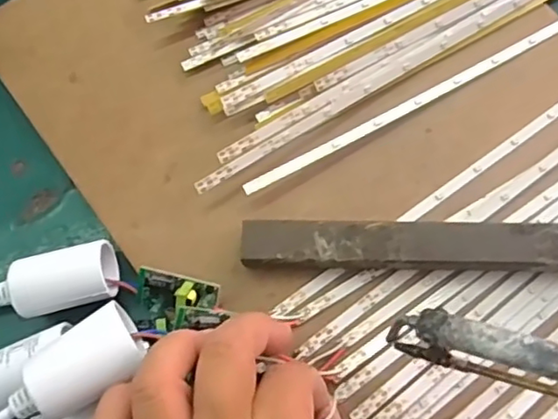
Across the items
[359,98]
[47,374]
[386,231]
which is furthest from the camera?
[359,98]

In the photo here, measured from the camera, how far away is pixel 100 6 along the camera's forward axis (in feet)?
1.119

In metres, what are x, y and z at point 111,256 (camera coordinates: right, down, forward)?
(-0.083, 0.023, 0.305)

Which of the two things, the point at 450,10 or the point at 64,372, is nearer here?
the point at 64,372

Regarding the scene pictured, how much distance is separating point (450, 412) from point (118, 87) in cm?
23.5

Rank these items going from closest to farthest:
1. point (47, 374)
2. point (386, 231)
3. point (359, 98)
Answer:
point (47, 374) < point (386, 231) < point (359, 98)

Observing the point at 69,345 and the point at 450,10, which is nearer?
the point at 69,345

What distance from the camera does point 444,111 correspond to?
0.312 meters

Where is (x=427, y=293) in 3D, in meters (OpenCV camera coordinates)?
(0.072, 0.040, 0.288)

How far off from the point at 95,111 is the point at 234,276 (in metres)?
0.118

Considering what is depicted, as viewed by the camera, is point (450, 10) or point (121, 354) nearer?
point (121, 354)

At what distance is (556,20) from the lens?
1.047 feet

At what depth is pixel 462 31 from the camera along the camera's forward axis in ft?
1.032

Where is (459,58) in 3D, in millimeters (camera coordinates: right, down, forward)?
(98, -82, 313)

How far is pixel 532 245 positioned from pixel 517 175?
0.043 meters

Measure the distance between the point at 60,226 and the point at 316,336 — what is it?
142mm

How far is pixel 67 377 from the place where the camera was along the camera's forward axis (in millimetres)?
245

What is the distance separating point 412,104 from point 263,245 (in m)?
0.108

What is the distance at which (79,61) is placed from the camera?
333mm

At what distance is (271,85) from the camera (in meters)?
0.307

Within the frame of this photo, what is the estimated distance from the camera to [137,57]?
13.03 inches

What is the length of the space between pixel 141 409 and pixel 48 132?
166mm

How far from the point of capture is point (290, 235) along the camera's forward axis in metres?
0.282
